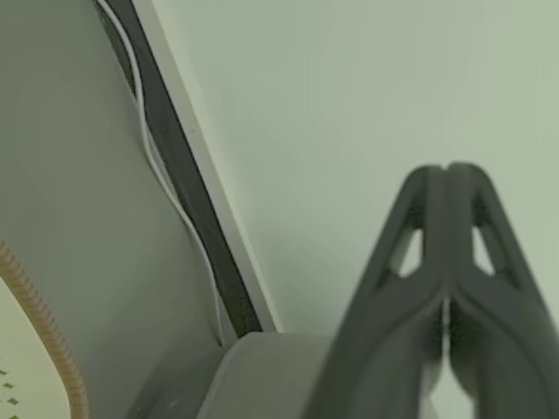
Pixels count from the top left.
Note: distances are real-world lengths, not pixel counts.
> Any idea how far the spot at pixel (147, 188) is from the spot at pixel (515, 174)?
About 37.6 centimeters.
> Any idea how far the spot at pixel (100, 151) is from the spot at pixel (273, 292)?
About 30.3 centimeters.
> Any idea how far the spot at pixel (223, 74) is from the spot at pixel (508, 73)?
About 27.5 centimeters.
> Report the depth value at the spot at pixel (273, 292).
About 90.0 centimeters.
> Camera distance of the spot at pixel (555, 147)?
About 62.5 centimeters.
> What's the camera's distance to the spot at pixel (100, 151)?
About 69.6 centimeters.
